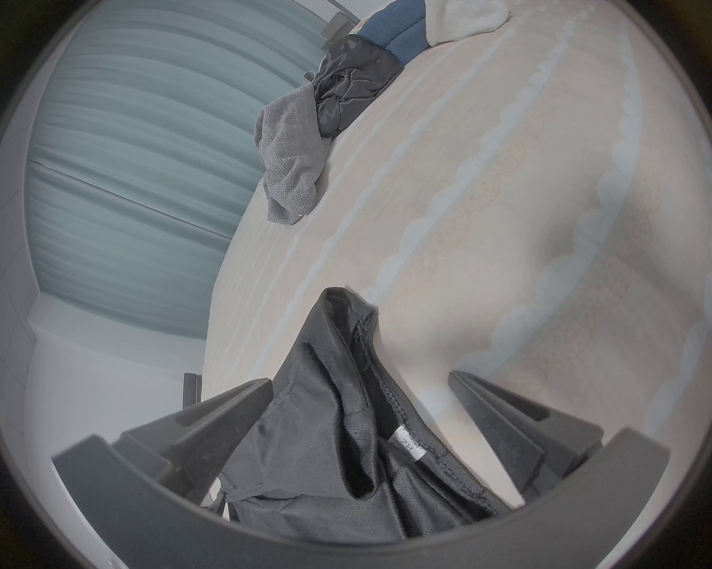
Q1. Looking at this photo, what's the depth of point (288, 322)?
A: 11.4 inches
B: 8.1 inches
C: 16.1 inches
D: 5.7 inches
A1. B

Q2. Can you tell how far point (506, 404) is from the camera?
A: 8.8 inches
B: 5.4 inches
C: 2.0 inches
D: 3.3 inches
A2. C

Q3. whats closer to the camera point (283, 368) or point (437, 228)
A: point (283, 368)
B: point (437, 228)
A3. B

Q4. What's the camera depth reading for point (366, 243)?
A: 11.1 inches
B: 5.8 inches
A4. B

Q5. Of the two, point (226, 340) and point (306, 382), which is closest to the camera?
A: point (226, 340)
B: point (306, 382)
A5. B

